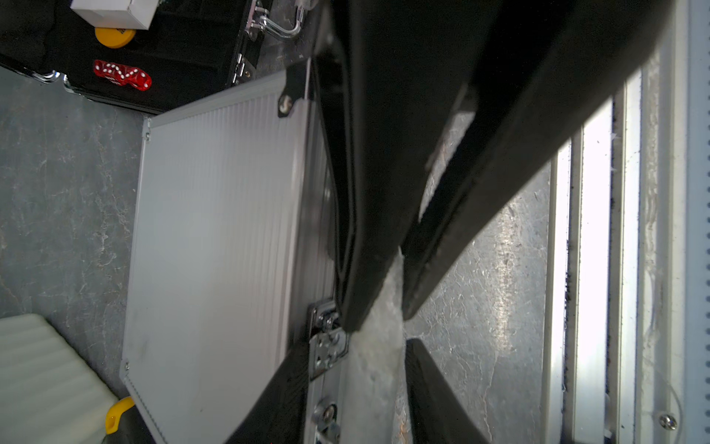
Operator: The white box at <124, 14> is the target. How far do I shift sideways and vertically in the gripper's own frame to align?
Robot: left 229 mm, up 142 mm
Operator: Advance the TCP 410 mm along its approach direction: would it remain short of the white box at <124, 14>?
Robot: no
